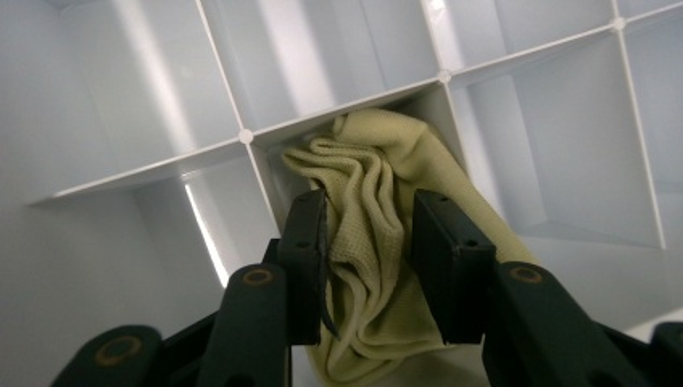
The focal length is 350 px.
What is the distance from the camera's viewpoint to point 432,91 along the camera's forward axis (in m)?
0.109

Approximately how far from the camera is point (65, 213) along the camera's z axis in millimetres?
102

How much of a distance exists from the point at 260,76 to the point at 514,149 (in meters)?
0.118

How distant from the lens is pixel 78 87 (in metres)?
0.130

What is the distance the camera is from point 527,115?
156 millimetres

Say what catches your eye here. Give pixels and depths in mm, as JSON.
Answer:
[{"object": "soft yellow cloth", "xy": [379, 242], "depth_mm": 90}]

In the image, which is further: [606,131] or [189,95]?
[189,95]

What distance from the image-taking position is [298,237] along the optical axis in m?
0.073

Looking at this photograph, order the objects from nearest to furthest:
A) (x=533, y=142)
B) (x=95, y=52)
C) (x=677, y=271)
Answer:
(x=677, y=271)
(x=95, y=52)
(x=533, y=142)

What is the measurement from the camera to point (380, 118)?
0.368ft

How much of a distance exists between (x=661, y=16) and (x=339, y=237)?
13.0 centimetres

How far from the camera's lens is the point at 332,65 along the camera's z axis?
148 mm

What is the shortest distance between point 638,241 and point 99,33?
215mm

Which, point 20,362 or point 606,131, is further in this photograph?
point 606,131

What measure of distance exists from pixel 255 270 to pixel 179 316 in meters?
0.103

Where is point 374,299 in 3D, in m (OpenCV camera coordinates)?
(0.008, 0.026, 0.086)

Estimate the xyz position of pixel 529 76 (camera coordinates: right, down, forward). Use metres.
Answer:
(0.080, -0.050, 0.148)

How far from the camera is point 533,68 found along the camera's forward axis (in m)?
0.144
